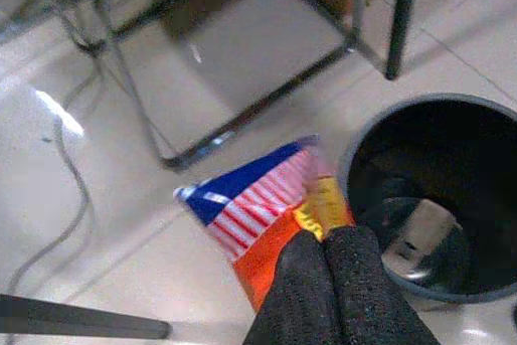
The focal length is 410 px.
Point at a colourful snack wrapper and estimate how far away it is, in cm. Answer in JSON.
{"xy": [252, 207], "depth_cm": 11.6}
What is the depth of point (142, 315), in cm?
71.2
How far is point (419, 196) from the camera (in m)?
0.717
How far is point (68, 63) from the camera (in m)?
0.913
